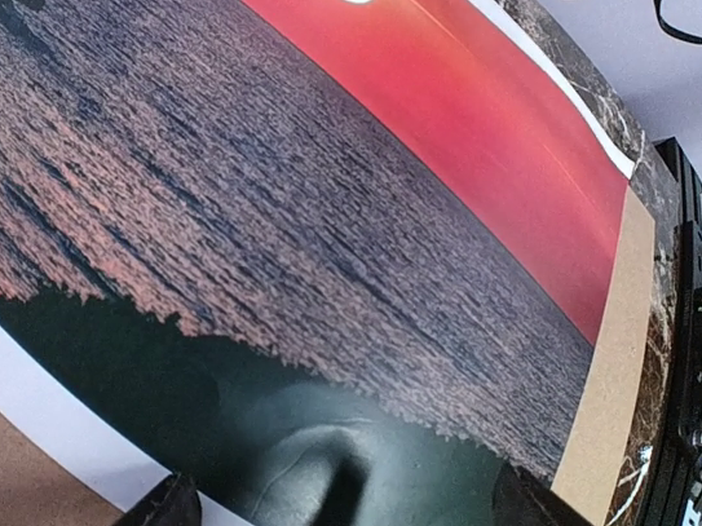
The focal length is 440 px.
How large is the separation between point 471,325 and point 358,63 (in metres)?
0.11

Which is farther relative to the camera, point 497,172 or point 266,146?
point 497,172

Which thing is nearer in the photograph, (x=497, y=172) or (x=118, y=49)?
(x=118, y=49)

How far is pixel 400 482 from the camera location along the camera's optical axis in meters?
0.12

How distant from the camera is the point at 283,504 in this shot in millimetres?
105

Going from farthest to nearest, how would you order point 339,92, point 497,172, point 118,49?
point 497,172, point 339,92, point 118,49

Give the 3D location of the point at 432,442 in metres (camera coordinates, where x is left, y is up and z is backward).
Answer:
(-0.026, -0.057, -0.132)

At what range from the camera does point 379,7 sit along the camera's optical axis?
0.580 feet

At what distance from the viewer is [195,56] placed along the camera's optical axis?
127 millimetres

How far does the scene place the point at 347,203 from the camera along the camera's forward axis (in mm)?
139

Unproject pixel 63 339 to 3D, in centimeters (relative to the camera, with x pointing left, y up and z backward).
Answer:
(6.8, -1.8, -8.9)

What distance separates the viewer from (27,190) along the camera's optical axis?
0.09m

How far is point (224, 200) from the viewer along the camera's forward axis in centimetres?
11.9

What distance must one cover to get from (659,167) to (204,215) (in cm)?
37.0

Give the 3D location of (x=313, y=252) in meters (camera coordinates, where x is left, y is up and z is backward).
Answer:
(0.011, 0.003, -0.129)

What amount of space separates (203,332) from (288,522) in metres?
0.06

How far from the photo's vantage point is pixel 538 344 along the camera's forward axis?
0.547 ft

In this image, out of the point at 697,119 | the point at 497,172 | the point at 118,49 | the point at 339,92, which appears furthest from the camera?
the point at 697,119

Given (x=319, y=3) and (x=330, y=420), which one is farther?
(x=319, y=3)

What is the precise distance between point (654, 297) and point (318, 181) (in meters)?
0.24

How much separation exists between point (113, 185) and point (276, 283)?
5.2 cm

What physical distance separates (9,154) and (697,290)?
400 mm

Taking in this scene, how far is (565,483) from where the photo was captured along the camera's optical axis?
0.16 m
